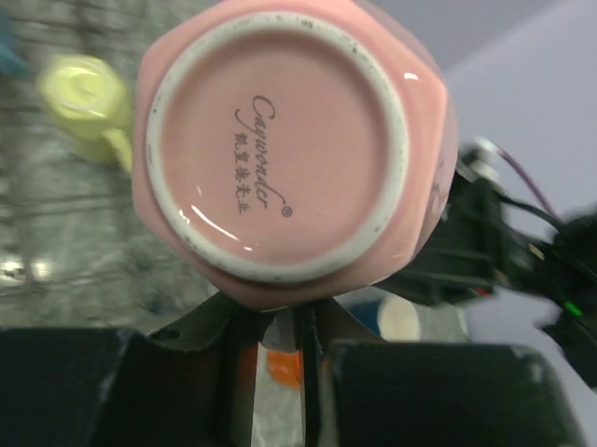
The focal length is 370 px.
<question>Range to the spot at (288, 34), in centimeters?</question>
<answer>7.7</answer>
<question>Work out whether the spot at (266, 163) or the spot at (516, 395) is the more distant one.</question>
<answer>spot at (266, 163)</answer>
<question>Give me the depth of the spot at (381, 202). I need it in centimeters.</question>
<answer>8.3</answer>
<question>Is the spot at (215, 190) less than 10 centimetres away from where the picture was taken?</question>
<answer>Yep</answer>
